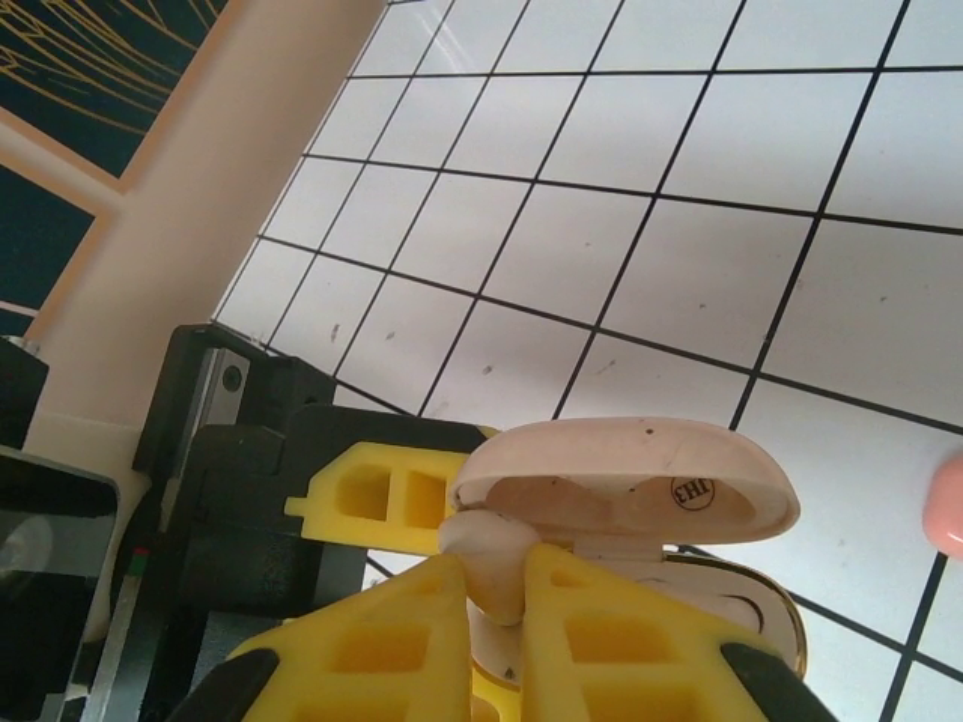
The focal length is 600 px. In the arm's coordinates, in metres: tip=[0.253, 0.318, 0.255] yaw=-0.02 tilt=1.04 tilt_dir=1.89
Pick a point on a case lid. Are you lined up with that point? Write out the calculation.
Case lid: at (587, 480)
Where the gripper would land if it went straight down: (494, 586)
Gap right in the image ≈ 0.017 m
Gap up in the image ≈ 0.014 m
Image right, in the arm's axes = (cos(yaw), sin(yaw)) = (cos(-0.02), sin(-0.02)) = (1.000, -0.020)
Image up, in the arm's axes = (-sin(yaw), cos(yaw)) = (0.020, 1.000)
Move = gap right × image right + gap up × image up = 0.017 × (1.000, -0.020) + 0.014 × (0.020, 1.000) = (0.017, 0.014) m
New position = tip + move = (0.253, 0.318) + (0.017, 0.014) = (0.270, 0.332) m
Length of the move = √(0.017² + 0.014²) = 0.022 m
Lined up (within 0.02 m)? 0.022 ≥ 0.02, so no
